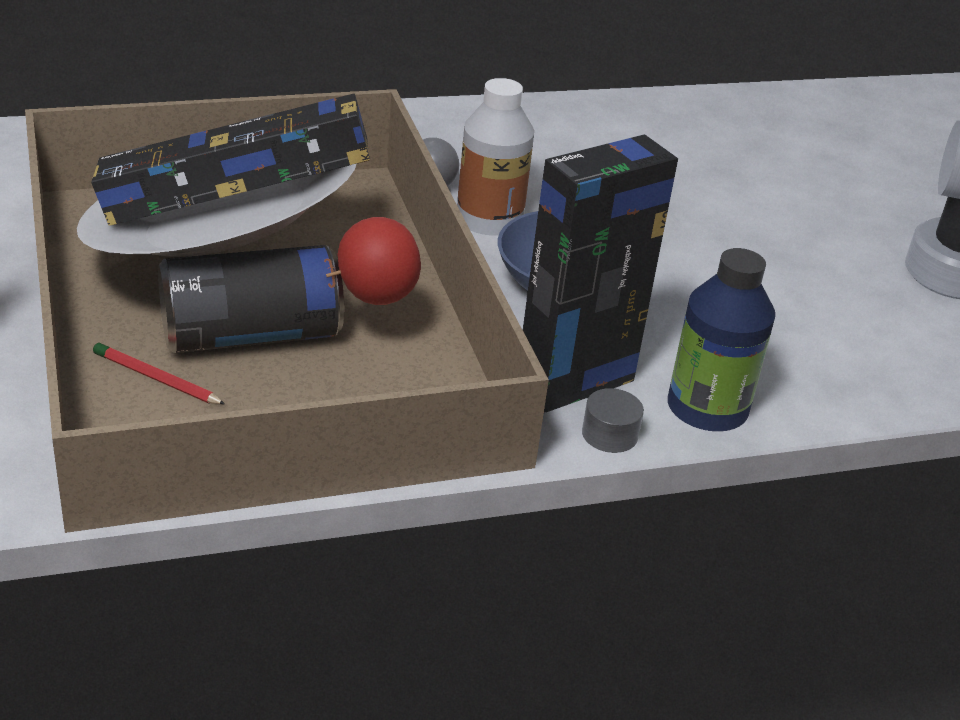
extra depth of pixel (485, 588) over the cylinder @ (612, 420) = 797 mm
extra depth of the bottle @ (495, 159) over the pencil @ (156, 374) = 152 mm
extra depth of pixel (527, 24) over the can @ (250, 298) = 2137 mm
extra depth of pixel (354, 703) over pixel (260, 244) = 470 mm
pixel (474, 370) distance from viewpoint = 983 mm
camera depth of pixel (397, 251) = 932 mm
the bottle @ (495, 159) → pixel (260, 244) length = 198 mm
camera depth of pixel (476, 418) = 867 mm
